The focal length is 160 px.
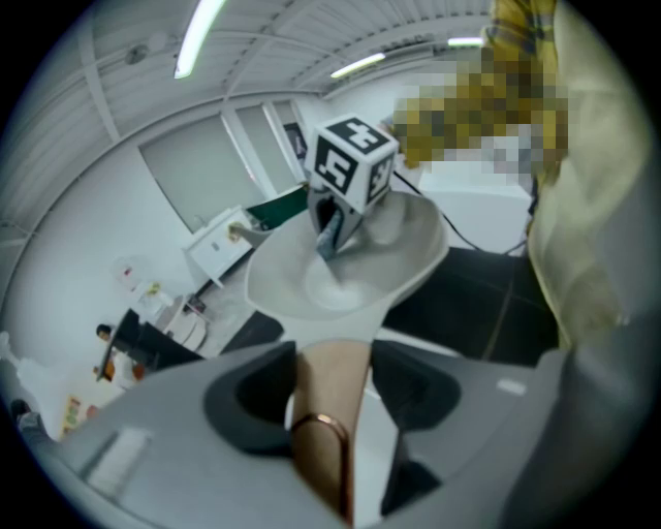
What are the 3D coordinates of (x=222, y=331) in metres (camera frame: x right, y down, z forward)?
(-1.155, 0.701, 1.361)

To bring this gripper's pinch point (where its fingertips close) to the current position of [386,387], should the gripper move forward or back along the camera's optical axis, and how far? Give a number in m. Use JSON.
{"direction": "back", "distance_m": 0.043}

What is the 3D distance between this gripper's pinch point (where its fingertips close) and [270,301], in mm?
136

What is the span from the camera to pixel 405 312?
20.3 cm

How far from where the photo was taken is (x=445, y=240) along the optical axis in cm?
12.8

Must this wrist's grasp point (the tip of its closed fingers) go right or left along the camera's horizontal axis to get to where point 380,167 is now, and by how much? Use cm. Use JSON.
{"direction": "right", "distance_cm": 4.0}

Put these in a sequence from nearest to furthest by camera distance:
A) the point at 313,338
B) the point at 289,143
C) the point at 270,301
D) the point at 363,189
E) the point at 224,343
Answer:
the point at 313,338 → the point at 363,189 → the point at 270,301 → the point at 224,343 → the point at 289,143

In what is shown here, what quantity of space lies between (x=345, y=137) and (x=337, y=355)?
0.181m

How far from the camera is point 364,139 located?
12.4 centimetres

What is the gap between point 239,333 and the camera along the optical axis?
0.877 feet

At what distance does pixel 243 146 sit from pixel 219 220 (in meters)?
1.566

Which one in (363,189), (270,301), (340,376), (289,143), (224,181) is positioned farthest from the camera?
(289,143)

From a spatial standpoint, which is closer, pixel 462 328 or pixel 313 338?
pixel 313 338

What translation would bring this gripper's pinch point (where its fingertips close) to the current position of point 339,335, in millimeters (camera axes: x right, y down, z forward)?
(-3, 3, 7)

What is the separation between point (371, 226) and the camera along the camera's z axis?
0.303 metres

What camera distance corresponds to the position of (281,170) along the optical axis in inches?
115.52

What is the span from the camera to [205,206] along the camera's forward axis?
2039mm

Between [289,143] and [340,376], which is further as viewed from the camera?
[289,143]

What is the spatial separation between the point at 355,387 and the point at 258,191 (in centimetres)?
342.6

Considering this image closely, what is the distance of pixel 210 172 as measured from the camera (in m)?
1.977

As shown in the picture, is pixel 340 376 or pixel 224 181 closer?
pixel 340 376

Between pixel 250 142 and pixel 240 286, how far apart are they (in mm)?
2651

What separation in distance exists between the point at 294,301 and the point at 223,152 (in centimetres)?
330.7

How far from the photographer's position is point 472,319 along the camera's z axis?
6.22 inches

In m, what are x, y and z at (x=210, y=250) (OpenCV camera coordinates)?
(-1.719, -0.198, 1.851)

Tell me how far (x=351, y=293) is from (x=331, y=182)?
162mm

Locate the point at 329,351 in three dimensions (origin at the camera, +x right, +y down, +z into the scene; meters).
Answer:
(-0.002, 0.060, 0.098)
